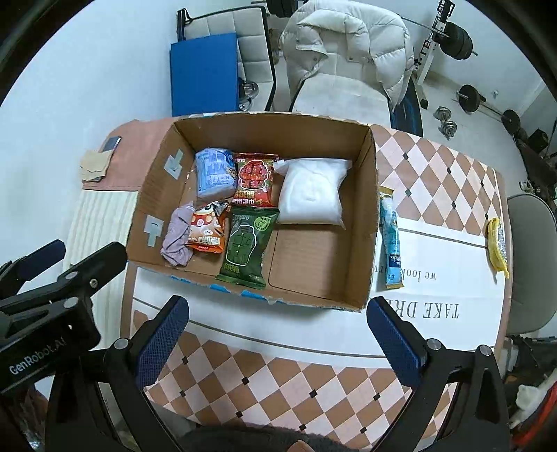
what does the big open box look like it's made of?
brown cardboard
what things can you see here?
open box, colourful packets, white bag, grey cloth, patterned table, chairs, jacket, weights
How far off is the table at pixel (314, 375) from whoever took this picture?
About 29.5 cm.
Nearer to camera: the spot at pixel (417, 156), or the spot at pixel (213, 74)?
The spot at pixel (417, 156).
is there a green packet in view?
yes, there's a green one.
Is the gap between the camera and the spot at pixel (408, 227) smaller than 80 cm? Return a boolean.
True
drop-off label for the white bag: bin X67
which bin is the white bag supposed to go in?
the white bag should go in bin X67.
